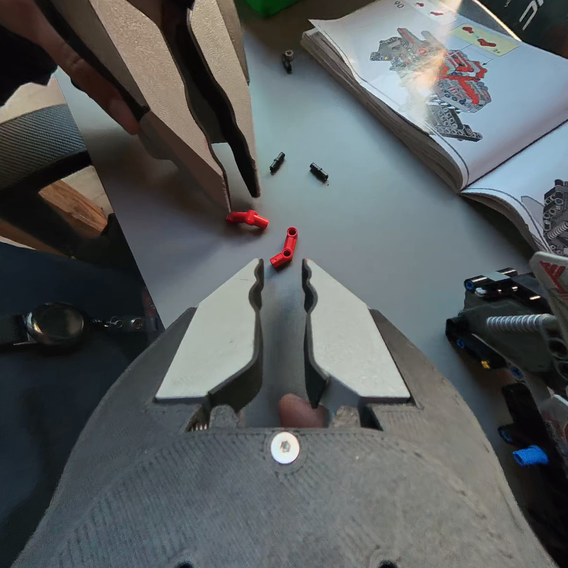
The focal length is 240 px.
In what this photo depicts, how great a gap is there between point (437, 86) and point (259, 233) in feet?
0.567

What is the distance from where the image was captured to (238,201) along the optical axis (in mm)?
181

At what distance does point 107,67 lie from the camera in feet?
0.334

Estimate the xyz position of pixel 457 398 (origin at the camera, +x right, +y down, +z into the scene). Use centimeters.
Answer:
(4.6, 3.1, 6.4)

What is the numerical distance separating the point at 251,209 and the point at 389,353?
14.1 cm

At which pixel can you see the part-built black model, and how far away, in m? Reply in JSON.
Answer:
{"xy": [507, 322], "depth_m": 0.103}

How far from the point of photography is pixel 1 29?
0.144m

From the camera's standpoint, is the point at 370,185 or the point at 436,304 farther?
the point at 370,185

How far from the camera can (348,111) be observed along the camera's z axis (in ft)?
0.643

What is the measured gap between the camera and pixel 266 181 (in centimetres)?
18.4

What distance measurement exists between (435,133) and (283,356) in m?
0.183

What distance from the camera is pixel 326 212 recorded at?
0.174m

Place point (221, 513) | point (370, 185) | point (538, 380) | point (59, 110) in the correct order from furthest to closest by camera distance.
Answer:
1. point (59, 110)
2. point (370, 185)
3. point (538, 380)
4. point (221, 513)

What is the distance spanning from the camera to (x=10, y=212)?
0.923 ft

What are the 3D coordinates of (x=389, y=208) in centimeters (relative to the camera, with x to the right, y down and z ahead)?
(7.6, -5.4, 17.1)

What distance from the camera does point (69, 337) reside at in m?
0.148

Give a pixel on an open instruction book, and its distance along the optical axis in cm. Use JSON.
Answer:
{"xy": [461, 92], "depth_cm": 17.4}

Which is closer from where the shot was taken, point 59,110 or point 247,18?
point 247,18

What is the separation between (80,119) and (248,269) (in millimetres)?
234
